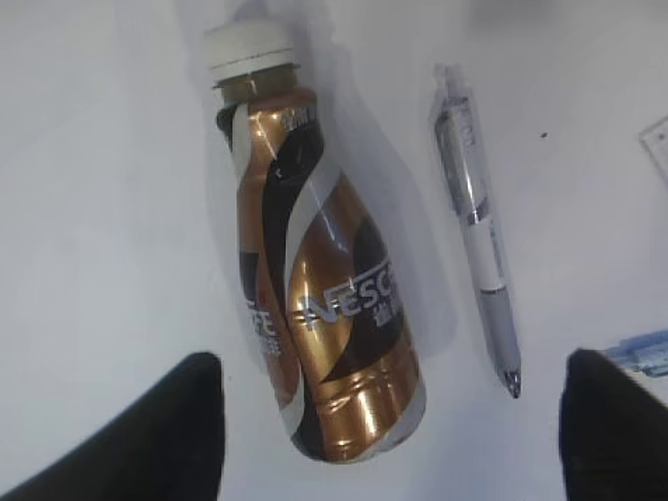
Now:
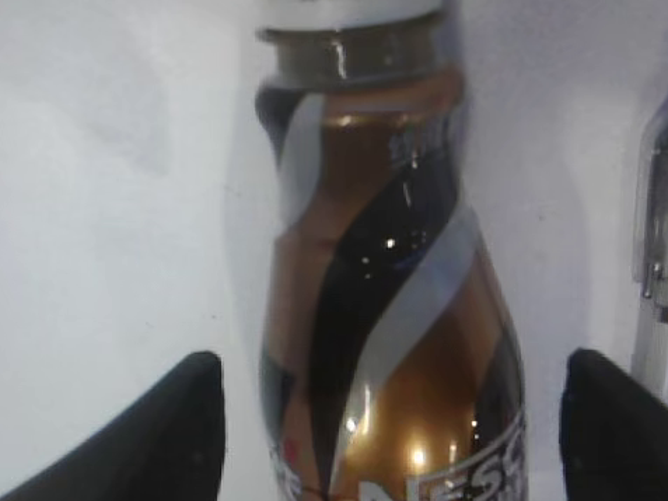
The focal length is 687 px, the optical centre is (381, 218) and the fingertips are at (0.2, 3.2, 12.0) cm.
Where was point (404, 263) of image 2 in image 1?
[300, 177]
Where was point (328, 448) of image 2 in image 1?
[280, 286]
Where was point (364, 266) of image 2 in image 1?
[280, 179]
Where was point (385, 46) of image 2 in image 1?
[273, 79]
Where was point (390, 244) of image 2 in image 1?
[292, 168]
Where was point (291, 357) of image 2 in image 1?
[254, 243]
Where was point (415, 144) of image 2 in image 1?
[294, 120]
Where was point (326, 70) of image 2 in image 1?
[248, 92]
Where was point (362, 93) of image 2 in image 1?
[265, 99]
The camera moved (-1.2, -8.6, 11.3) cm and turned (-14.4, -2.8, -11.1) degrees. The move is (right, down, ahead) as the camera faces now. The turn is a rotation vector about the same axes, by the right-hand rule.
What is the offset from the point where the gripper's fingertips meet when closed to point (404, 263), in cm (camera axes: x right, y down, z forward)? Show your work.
In image 1: (300, 177)
Lens distortion: small
Corrected for the turn = (300, 177) rotated by (14.4, 2.8, 11.1) degrees = (358, -14)
Parallax in y = -14 - 263 = -277 px
Pixels from centre = -14 - 218 = -232 px
Depth = (focal length · move down - pixels from centre · move ahead) / parallax = (687 · (-8.6) - (-232) · 11.3) / (-277) = (-5908.2 - (-2621.6)) / (-277) = -3286.6 / (-277) = 11.9 cm
Right of the camera = (x - centre x) · depth / focal length = (404 - 381) · 11.9 / 687 = 0.4 cm
Down from the camera = (y - centre y) · depth / focal length = (263 - 218) · 11.9 / 687 = 0.8 cm
Offset = (right, down, depth) - fingertips = (0.4, 0.8, 11.9) - (0.2, 3.2, 12.0) = (0.2, -2.4, -0.1) cm
Between the fingers? no
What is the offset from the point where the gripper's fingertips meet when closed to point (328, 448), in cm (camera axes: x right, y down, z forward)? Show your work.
In image 1: (280, 286)
Lens distortion: small
Corrected for the turn = (280, 286) rotated by (14.4, 2.8, 11.1) degrees = (319, 96)
Parallax in y = 96 - 448 = -352 px
Pixels from centre = 96 - 218 = -122 px
Depth = (focal length · move down - pixels from centre · move ahead) / parallax = (687 · (-8.6) - (-122) · 11.3) / (-352) = (-5908.2 - (-1378.6)) / (-352) = -4529.6 / (-352) = 12.9 cm
Right of the camera = (x - centre x) · depth / focal length = (328 - 381) · 12.9 / 687 = -1.0 cm
Down from the camera = (y - centre y) · depth / focal length = (448 - 218) · 12.9 / 687 = 4.3 cm
Offset = (right, down, depth) - fingertips = (-1.0, 4.3, 12.9) - (0.2, 3.2, 12.0) = (-1.2, 1.1, 0.9) cm
Between the fingers? maybe
